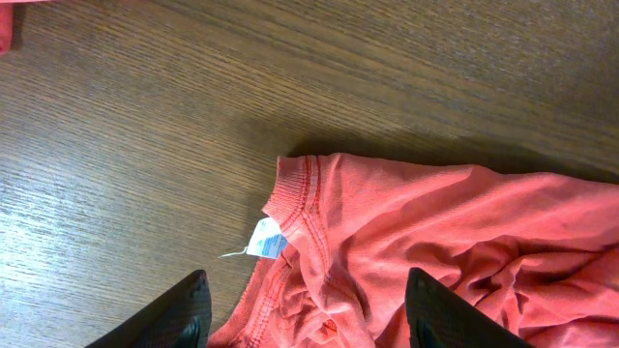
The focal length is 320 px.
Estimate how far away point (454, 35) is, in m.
0.179
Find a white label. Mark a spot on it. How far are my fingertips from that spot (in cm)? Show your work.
Where the fingertips would meet: at (307, 285), depth ≈ 9.5 cm
White label: at (267, 242), depth ≈ 19.8 cm
Forward = object depth − fingertip depth = 19.8 − 9.5 = 10.3 cm
Right of the fingertips ≈ -2.6 cm
Down from the fingertips ≈ 0.9 cm
Total distance = √(forward² + right² + down²) = √(10.3² + (-2.6)² + 0.9²) = 10.7 cm
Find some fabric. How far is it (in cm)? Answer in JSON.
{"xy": [510, 236], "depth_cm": 19.8}
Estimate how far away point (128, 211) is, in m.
0.190
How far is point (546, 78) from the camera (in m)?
0.190
